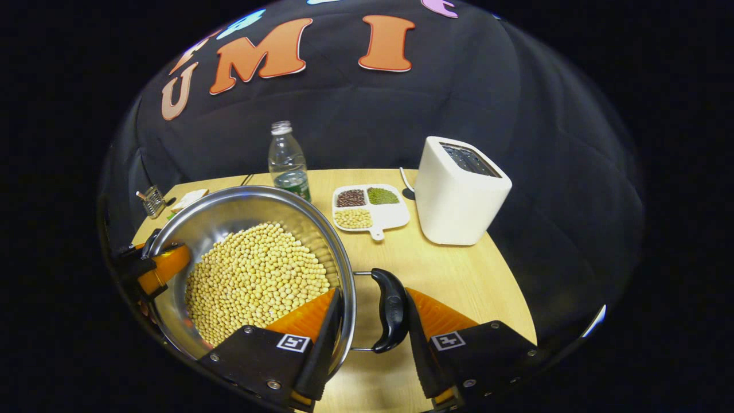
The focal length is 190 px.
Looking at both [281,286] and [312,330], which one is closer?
[312,330]

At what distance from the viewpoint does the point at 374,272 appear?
0.431 feet

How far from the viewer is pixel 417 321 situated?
84mm

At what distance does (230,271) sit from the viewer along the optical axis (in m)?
0.15

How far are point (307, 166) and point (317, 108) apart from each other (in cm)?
22.7

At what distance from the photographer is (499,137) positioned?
0.53 m

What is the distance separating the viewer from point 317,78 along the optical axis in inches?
15.18

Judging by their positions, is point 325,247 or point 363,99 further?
point 363,99

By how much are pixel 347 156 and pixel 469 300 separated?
22.20 inches

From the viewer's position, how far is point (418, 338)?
0.07m

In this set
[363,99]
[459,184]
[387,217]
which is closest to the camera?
[459,184]

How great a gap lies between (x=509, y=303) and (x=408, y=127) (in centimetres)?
60.0

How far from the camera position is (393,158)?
0.61 meters

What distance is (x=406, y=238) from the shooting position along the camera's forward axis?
1.075 ft

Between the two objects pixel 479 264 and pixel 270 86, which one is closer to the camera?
pixel 479 264

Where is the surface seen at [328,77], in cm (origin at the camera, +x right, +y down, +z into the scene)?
(-11.4, -43.7, 38.9)

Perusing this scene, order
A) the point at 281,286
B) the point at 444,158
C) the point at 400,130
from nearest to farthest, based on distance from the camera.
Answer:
the point at 281,286, the point at 444,158, the point at 400,130

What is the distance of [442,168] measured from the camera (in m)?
0.26

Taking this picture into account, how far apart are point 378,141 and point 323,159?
19.5 centimetres

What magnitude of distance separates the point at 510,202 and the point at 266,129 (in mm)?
918

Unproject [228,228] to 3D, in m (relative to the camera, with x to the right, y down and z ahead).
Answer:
(-0.187, 0.027, 0.193)

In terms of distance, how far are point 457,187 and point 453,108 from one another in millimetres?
462

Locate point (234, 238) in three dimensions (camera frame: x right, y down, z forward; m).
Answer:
(-0.170, 0.039, 0.186)
